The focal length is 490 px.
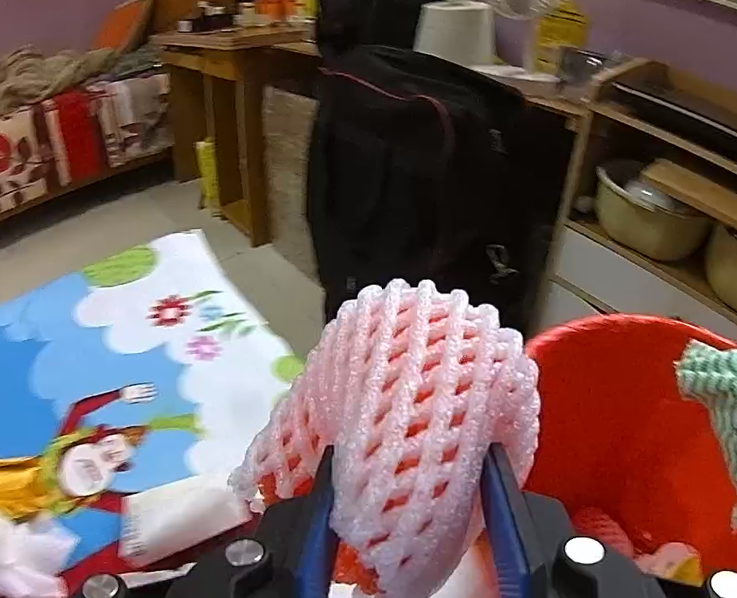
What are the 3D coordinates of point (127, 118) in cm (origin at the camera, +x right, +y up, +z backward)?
(-106.7, 80.6, -187.0)

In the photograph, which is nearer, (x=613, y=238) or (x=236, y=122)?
(x=613, y=238)

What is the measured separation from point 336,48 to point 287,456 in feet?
3.410

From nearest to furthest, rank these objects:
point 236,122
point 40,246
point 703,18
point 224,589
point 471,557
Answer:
point 224,589 < point 471,557 < point 703,18 < point 236,122 < point 40,246

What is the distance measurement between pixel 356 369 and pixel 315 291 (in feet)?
4.462

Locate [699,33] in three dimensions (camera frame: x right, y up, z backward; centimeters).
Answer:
(60.4, 52.5, -67.0)

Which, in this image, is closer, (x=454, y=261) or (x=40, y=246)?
(x=454, y=261)

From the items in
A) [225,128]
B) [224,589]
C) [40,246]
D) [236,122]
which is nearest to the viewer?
[224,589]

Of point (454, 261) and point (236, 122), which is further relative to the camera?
point (236, 122)

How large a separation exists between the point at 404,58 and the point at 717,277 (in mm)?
613

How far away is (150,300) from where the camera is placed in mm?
409

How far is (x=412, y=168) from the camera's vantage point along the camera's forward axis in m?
0.753

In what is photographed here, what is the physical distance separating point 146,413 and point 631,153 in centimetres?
82.6

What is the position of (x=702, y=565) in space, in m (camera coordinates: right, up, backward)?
(0.289, -0.230, -0.307)

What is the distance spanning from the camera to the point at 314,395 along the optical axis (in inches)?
4.59

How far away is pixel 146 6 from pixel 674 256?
306.9 cm

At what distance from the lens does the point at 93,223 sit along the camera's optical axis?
6.118 ft

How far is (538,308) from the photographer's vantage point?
87.3 centimetres

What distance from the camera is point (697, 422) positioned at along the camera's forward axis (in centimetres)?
33.2

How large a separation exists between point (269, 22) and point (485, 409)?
6.272 feet

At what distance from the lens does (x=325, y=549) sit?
0.083 metres

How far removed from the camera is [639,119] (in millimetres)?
599

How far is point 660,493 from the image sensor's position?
0.368 meters
